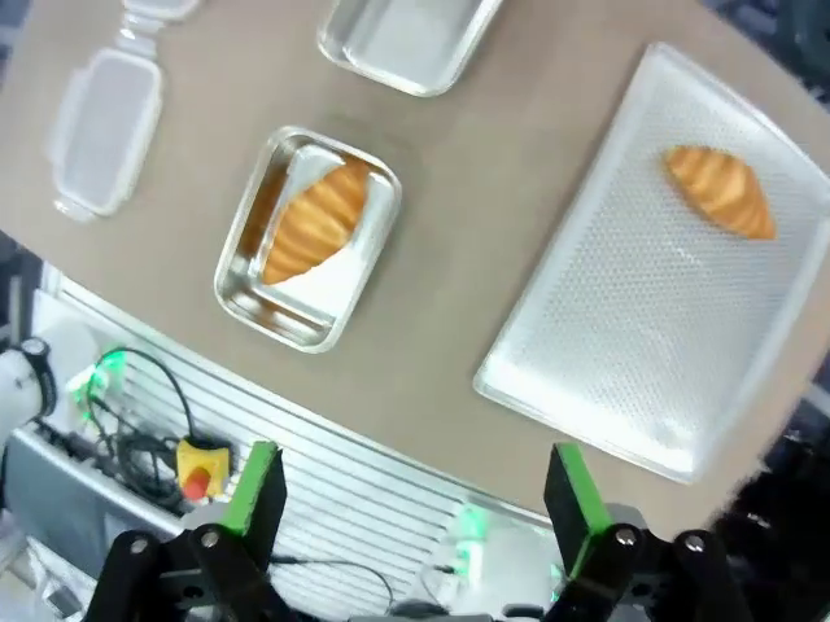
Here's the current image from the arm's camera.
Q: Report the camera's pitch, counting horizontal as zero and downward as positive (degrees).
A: 74°
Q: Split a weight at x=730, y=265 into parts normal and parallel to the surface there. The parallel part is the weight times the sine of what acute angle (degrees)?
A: 0°
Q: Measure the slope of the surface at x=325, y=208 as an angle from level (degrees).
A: 20°
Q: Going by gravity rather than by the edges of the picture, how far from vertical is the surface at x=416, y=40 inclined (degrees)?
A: 89°
